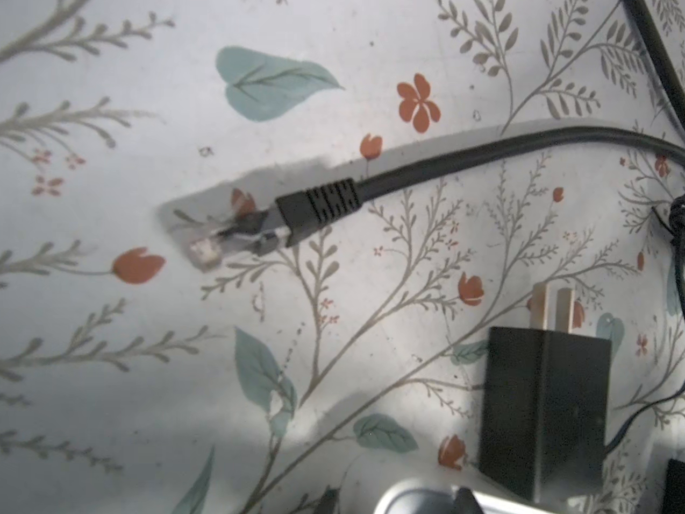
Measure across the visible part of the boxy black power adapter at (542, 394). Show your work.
Actual size ~ 4.0 cm
Edges: (484, 390), (606, 399)
Apparent size = sqrt((606 - 484)**2 + (399 - 390)**2) = 122 px
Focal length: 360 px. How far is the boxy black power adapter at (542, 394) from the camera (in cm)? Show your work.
Depth = focal length * actual size / apparent size = 360 * 4.0 / 122 = 11.8 cm
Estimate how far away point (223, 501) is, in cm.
9.2
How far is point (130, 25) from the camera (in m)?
0.084
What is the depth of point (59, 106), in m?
0.079
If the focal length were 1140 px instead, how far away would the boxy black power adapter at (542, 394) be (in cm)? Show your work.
Depth = focal length * actual size / apparent size = 1140 * 4.0 / 122 = 37.4 cm
